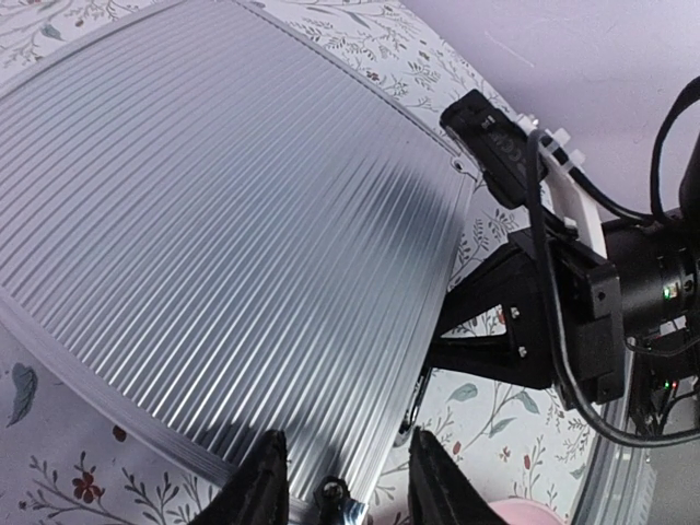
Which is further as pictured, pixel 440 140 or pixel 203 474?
pixel 440 140

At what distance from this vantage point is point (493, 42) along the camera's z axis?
471 mm

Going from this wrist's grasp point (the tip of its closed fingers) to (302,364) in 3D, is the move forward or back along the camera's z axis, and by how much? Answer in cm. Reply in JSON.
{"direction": "forward", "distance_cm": 1.8}

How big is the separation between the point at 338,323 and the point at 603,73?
53.6 centimetres

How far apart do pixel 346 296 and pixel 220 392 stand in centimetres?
5.4

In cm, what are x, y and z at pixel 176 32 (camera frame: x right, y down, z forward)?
(-8.3, -11.1, 14.7)

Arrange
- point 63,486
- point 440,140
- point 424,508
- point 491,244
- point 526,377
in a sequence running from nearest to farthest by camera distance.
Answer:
point 424,508
point 63,486
point 526,377
point 440,140
point 491,244

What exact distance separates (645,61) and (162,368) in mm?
603

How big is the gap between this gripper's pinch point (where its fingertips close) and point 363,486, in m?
0.023

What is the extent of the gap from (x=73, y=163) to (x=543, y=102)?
0.578 m

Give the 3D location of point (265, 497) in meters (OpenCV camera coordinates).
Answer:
(-0.018, 0.052, 0.068)

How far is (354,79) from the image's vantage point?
19.2 cm

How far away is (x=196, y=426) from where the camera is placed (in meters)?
0.090

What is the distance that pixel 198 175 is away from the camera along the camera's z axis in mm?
122

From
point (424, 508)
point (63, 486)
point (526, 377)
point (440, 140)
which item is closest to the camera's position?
point (424, 508)

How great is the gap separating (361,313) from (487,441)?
0.485ft

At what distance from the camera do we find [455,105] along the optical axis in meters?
0.147

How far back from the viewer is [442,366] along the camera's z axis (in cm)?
18.1

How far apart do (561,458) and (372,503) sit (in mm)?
173

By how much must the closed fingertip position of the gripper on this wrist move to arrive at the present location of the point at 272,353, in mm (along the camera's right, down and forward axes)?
(-23, -23, 15)

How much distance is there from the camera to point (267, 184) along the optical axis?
0.134 metres

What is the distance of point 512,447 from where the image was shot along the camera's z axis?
212mm

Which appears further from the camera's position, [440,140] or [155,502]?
[440,140]

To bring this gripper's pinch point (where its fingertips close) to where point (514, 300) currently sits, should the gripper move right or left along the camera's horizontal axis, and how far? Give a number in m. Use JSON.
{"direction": "right", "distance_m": 0.072}

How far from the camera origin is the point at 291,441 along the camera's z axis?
100 mm

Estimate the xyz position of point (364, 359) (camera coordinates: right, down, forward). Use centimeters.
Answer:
(0.6, 3.4, 12.3)
